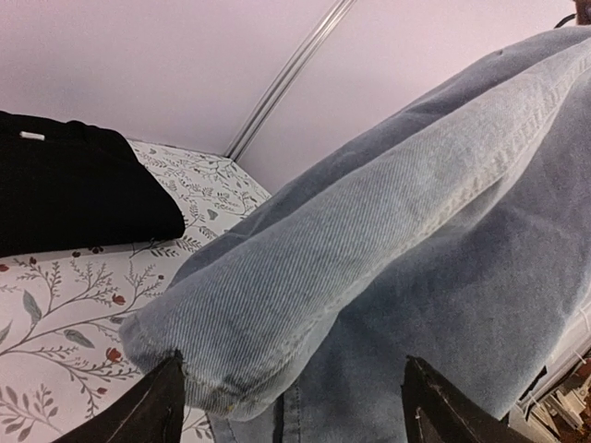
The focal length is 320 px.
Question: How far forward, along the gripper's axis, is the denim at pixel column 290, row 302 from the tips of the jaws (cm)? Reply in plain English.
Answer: Measured along the approach axis, the fingertips are short of the denim at pixel column 290, row 302 by 0.8 cm.

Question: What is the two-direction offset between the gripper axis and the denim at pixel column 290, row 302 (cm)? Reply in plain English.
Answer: To line the gripper up with the denim at pixel column 290, row 302 in its own frame, it should move 0.1 cm left and 2.6 cm up.

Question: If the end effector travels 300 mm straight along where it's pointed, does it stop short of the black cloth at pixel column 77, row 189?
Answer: no

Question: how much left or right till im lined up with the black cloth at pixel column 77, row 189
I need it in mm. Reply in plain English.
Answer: The left/right displacement of the black cloth at pixel column 77, row 189 relative to the tool tip is 211 mm left.

